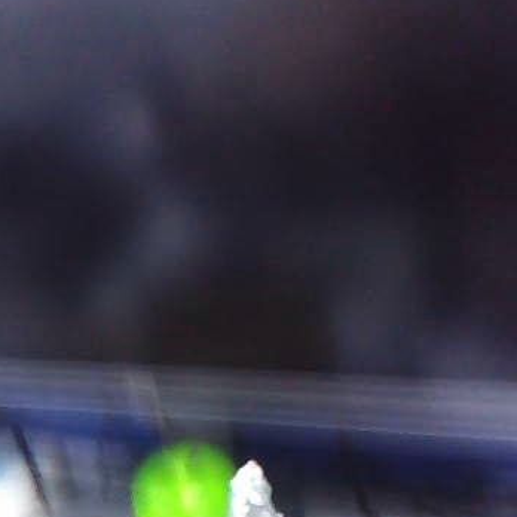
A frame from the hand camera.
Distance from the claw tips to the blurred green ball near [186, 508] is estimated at 39.5 cm.
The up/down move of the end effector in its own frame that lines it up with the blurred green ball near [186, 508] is 32.0 cm down.
